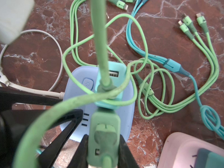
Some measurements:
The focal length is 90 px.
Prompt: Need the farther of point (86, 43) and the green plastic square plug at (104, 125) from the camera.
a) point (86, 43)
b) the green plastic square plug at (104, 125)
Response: a) point (86, 43)

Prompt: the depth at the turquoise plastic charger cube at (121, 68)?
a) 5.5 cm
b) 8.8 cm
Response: b) 8.8 cm

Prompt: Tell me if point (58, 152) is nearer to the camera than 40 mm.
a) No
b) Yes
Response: a) No

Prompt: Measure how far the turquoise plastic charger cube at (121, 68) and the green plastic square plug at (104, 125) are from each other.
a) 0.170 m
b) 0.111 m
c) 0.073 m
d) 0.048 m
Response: d) 0.048 m

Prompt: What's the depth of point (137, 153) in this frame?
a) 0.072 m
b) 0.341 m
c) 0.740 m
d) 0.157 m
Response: d) 0.157 m

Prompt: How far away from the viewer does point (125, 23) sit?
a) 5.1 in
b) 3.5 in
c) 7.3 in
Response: c) 7.3 in

